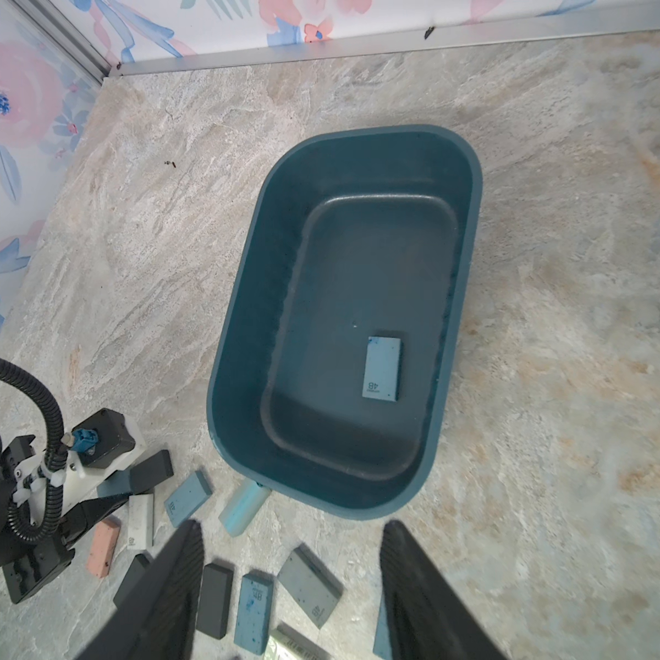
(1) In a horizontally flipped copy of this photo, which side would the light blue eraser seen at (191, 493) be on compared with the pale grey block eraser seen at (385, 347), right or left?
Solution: Right
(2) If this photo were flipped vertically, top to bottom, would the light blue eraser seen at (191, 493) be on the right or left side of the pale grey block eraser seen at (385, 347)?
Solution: Left
